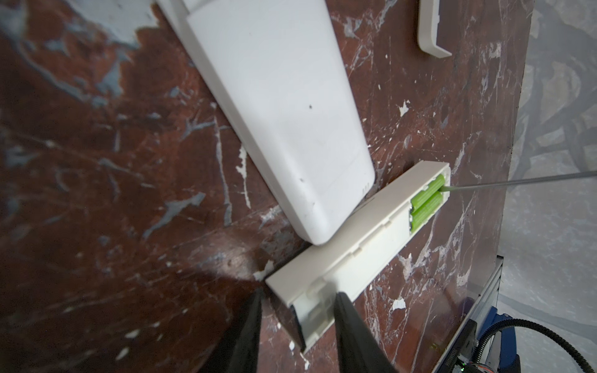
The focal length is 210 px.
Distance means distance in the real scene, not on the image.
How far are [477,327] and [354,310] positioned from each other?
0.468m

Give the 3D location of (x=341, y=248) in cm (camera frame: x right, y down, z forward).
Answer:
(2.1, 2.8, 9.9)

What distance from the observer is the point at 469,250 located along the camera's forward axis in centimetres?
30.7

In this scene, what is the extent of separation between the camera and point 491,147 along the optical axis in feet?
0.998

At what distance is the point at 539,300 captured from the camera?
0.452m

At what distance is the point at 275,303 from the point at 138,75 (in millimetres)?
95

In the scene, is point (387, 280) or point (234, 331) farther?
point (387, 280)

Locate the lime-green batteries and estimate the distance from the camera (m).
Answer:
(429, 204), 0.144 m

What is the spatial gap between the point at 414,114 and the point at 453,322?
315 millimetres

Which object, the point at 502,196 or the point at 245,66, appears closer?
the point at 245,66

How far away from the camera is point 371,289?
157 mm

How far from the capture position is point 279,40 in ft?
0.226

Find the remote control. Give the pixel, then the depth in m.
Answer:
(355,238), 0.103 m

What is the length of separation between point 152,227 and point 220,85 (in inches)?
1.93

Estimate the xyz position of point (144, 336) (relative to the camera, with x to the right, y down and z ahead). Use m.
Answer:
(-0.053, 0.049, 0.073)

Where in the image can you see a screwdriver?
[517,182]

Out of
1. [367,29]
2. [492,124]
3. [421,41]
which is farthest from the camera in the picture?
[492,124]

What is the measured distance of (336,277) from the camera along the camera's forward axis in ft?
0.309

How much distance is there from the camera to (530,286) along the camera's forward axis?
0.459 m

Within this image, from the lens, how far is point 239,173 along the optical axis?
85 mm
